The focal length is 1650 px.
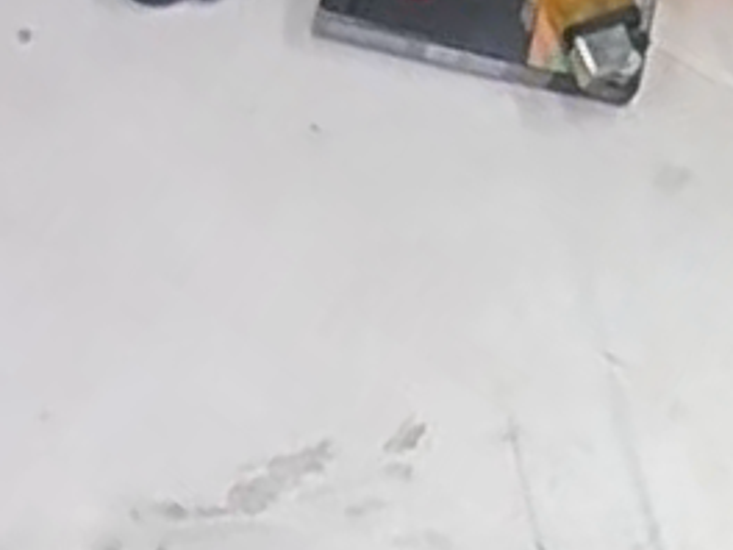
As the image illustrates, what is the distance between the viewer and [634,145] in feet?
1.65

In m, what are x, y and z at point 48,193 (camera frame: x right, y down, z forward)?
(-0.093, -0.024, 0.476)

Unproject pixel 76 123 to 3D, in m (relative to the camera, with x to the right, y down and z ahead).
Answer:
(-0.086, -0.045, 0.484)

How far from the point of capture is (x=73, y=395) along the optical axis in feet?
1.49

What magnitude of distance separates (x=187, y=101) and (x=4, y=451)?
0.12m

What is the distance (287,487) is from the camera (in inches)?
17.87

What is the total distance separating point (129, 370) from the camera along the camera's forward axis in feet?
1.50

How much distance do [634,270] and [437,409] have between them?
0.07 metres

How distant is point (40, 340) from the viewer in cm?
45.9

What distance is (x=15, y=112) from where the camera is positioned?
19.02 inches

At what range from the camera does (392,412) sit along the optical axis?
1.529ft

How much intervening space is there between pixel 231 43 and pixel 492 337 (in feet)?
0.39

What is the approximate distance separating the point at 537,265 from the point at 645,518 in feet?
0.25

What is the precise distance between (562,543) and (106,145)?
6.74 inches

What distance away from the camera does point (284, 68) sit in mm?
498

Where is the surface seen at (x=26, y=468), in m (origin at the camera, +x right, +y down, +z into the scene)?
(-0.091, 0.052, 0.440)

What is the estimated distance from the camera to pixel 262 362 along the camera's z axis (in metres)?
0.47

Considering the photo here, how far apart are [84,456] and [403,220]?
0.12 m
